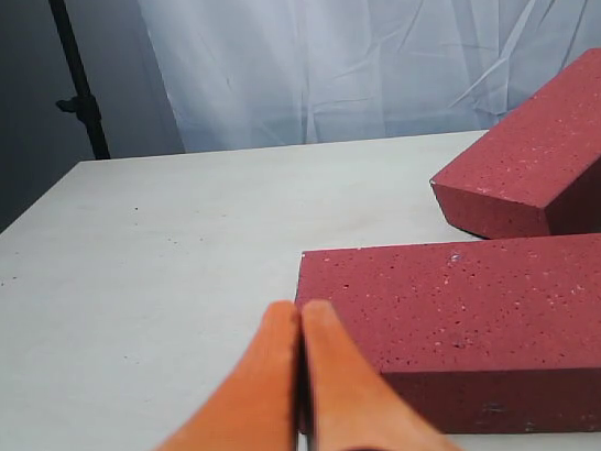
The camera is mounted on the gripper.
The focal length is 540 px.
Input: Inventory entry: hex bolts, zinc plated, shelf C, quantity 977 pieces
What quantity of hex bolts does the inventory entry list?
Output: The entry lists 977 pieces.
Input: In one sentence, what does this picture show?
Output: It shows a gripper's orange fingers in front of dark red blocks on a white table.
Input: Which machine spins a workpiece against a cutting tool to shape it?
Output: A lathe
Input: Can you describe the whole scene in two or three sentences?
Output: Two dark red blocks sit on the right side of a white tabletop, with the farther one tilted. Orange gripper fingers reach in from the bottom of the view. Behind the table are a pale, wrinkled sheet and a dark pole at the left.
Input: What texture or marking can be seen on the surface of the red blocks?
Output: Small pits and speckles
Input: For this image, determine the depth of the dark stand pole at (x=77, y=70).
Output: 748 mm
